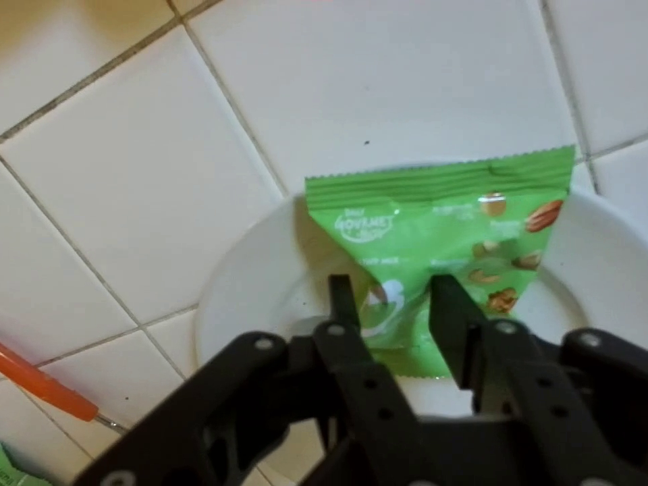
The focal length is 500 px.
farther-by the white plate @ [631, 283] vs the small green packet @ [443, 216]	0.025 m
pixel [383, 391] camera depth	0.096 m
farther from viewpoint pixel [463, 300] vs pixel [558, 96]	pixel [558, 96]
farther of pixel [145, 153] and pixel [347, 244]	pixel [145, 153]
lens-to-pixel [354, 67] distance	0.180 m
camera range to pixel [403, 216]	0.165 m
